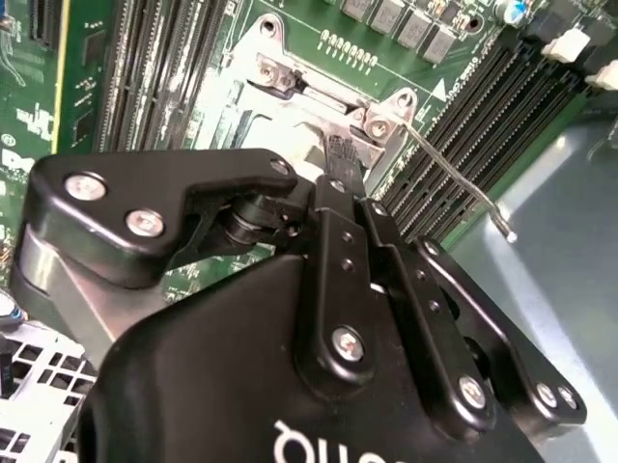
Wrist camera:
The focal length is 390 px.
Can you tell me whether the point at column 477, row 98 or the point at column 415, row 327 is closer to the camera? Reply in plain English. Of the two, the point at column 477, row 98 and the point at column 415, row 327, the one nearest the camera is the point at column 415, row 327.
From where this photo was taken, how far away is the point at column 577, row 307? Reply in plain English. From where the picture was taken, the point at column 577, row 307 is about 4.9 in away.
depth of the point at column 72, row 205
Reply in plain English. In this image, the depth of the point at column 72, row 205 is roughly 2.6 in.
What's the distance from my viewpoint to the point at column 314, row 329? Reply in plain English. The point at column 314, row 329 lies at roughly 2.7 in from the camera.
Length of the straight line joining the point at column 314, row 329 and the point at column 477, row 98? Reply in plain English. The straight-line distance between the point at column 314, row 329 and the point at column 477, row 98 is 4.6 in.
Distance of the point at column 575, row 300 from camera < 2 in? no
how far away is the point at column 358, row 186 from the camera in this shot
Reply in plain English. From the lens, the point at column 358, row 186 is about 5.6 in away.
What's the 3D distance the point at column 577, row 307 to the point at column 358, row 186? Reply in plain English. Measured point to point, the point at column 577, row 307 and the point at column 358, row 186 are 3.3 in apart.
